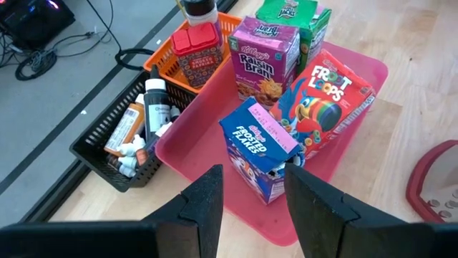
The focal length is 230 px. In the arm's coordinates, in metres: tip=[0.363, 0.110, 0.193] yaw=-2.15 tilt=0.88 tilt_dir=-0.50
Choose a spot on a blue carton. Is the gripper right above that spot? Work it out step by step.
Blue carton: at (262, 146)
Going straight down, the gripper lands at: (256, 228)
Error right in the picture ~ 0.009 m
Error up in the picture ~ 0.050 m
Picture right, in the arm's axes = (cos(yaw), sin(yaw)) = (cos(-2.15), sin(-2.15)) = (-0.547, -0.837)
Picture up, in the arm's axes = (-sin(yaw), cos(yaw)) = (0.837, -0.547)
Move = error right * picture right + error up * picture up = 0.009 * (-0.547, -0.837) + 0.050 * (0.837, -0.547) = (0.037, -0.035) m
Goal = tip + move = (0.363, 0.110) + (0.037, -0.035) = (0.400, 0.075) m
Distance to move = sqrt(0.037**2 + (-0.035)**2) = 0.051 m
Lined up (within 0.02 m)? 0.051 >= 0.02, so no
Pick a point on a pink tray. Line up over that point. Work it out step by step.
Pink tray: at (191, 146)
Going straight down, the gripper lands at: (256, 228)
Error right in the picture ~ -0.086 m
Error up in the picture ~ 0.110 m
Picture right, in the arm's axes = (cos(yaw), sin(yaw)) = (cos(-2.15), sin(-2.15)) = (-0.547, -0.837)
Picture up, in the arm's axes = (-sin(yaw), cos(yaw)) = (0.837, -0.547)
Move = error right * picture right + error up * picture up = -0.086 * (-0.547, -0.837) + 0.110 * (0.837, -0.547) = (0.139, 0.012) m
Goal = tip + move = (0.363, 0.110) + (0.139, 0.012) = (0.502, 0.122) m
Distance to move = sqrt(0.139**2 + 0.012**2) = 0.140 m
Lined up before moving (within 0.02 m)? 0.140 >= 0.02, so no
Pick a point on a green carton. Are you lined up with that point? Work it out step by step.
Green carton: at (301, 13)
Going straight down, the gripper lands at: (256, 228)
Error right in the picture ~ 0.064 m
Error up in the picture ~ 0.208 m
Picture right, in the arm's axes = (cos(yaw), sin(yaw)) = (cos(-2.15), sin(-2.15)) = (-0.547, -0.837)
Picture up, in the arm's axes = (-sin(yaw), cos(yaw)) = (0.837, -0.547)
Move = error right * picture right + error up * picture up = 0.064 * (-0.547, -0.837) + 0.208 * (0.837, -0.547) = (0.139, -0.167) m
Goal = tip + move = (0.363, 0.110) + (0.139, -0.167) = (0.502, -0.057) m
Distance to move = sqrt(0.139**2 + (-0.167)**2) = 0.217 m
Lined up (within 0.02 m)? 0.217 >= 0.02, so no
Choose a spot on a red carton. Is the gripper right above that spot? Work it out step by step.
Red carton: at (328, 97)
Going straight down, the gripper lands at: (256, 228)
Error right in the picture ~ 0.085 m
Error up in the picture ~ 0.122 m
Picture right, in the arm's axes = (cos(yaw), sin(yaw)) = (cos(-2.15), sin(-2.15)) = (-0.547, -0.837)
Picture up, in the arm's axes = (-sin(yaw), cos(yaw)) = (0.837, -0.547)
Move = error right * picture right + error up * picture up = 0.085 * (-0.547, -0.837) + 0.122 * (0.837, -0.547) = (0.056, -0.138) m
Goal = tip + move = (0.363, 0.110) + (0.056, -0.138) = (0.419, -0.028) m
Distance to move = sqrt(0.056**2 + (-0.138)**2) = 0.149 m
Lined up (within 0.02 m)? 0.149 >= 0.02, so no
